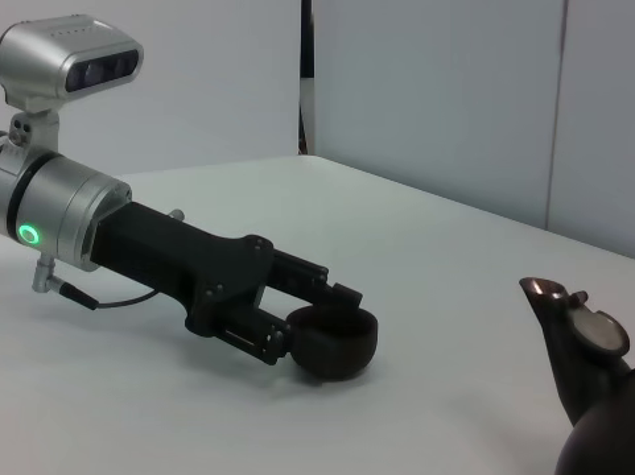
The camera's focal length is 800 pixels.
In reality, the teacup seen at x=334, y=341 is 48 millimeters wide.
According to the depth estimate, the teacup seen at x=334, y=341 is 424 millimeters from the camera.
